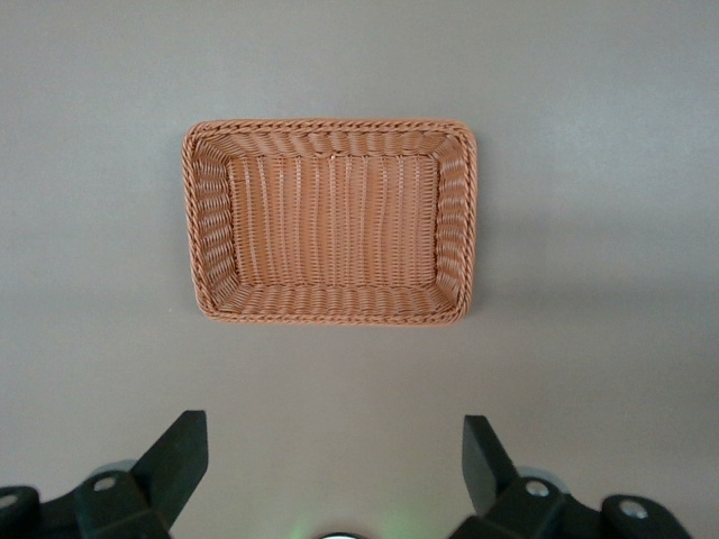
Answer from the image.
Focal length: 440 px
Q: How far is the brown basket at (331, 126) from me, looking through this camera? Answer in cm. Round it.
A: 50 cm
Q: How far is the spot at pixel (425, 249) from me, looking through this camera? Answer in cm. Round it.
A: 58 cm
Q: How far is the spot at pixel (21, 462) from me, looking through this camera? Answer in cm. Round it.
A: 68 cm
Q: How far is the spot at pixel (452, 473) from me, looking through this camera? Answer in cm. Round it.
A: 65 cm
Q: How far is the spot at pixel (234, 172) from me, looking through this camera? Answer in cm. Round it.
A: 57 cm
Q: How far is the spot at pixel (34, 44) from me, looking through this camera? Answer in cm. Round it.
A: 55 cm
